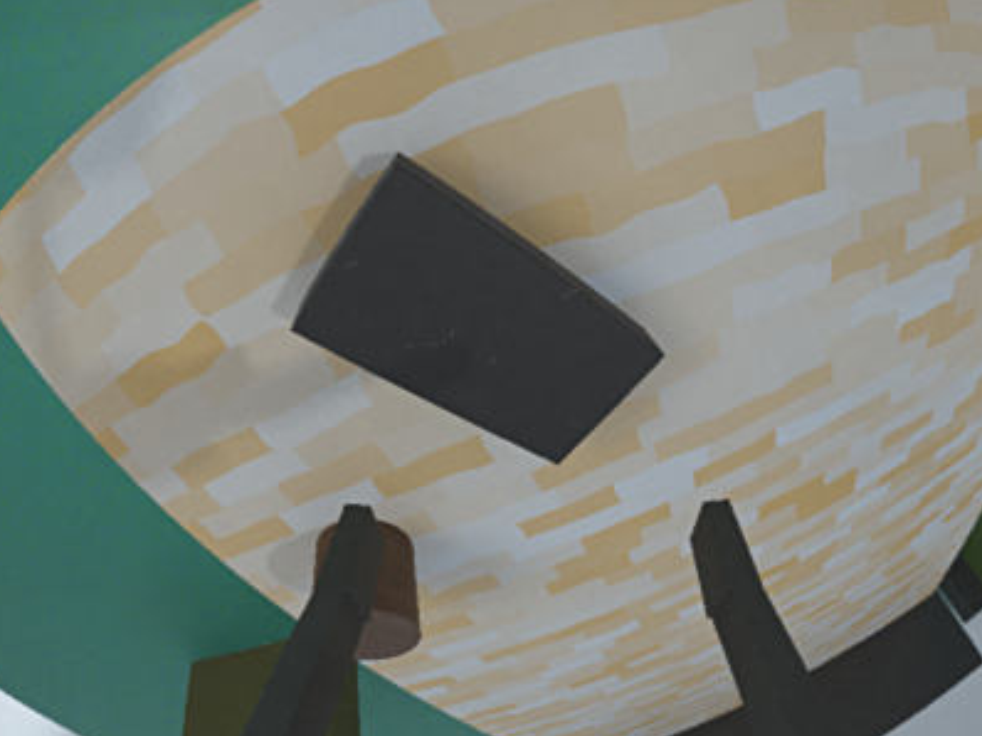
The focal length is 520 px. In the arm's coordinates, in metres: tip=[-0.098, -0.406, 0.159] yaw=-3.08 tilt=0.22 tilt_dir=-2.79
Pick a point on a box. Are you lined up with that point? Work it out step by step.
Box: pixel (472, 317)
Going straight down, the gripper lands at: (484, 339)
Offset right in the image ≈ -0.004 m
Offset up in the image ≈ 0.010 m
Image right, in the arm's axes = (cos(yaw), sin(yaw)) = (cos(-3.08), sin(-3.08)) = (-0.998, -0.062)
Image up, in the arm's axes = (-sin(yaw), cos(yaw)) = (0.062, -0.998)
Move = offset right × image right + offset up × image up = -0.004 × (-0.998, -0.062) + 0.010 × (0.062, -0.998) = (0.005, -0.010) m
Target = tip + move = (-0.098, -0.406) + (0.005, -0.010) = (-0.093, -0.416) m
Length of the move = √(0.005² + (-0.010)²) = 0.011 m
Lined up (within 0.02 m)? 0.011 < 0.02, so yes
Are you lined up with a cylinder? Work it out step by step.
Cylinder: pixel (391, 598)
Going straight down, the gripper lands at: (484, 339)
Offset right in the image ≈ -0.063 m
Offset up in the image ≈ -0.130 m
Image right, in the arm's axes = (cos(yaw), sin(yaw)) = (cos(-3.08), sin(-3.08)) = (-0.998, -0.062)
Image up, in the arm's axes = (-sin(yaw), cos(yaw)) = (0.062, -0.998)
Move = offset right × image right + offset up × image up = -0.063 × (-0.998, -0.062) + (-0.130) × (0.062, -0.998) = (0.055, 0.134) m
Target = tip + move = (-0.098, -0.406) + (0.055, 0.134) = (-0.043, -0.272) m
Length of the move = √(0.055² + 0.134²) = 0.145 m
Lined up (within 0.02 m)? 0.145 ≥ 0.02, so no
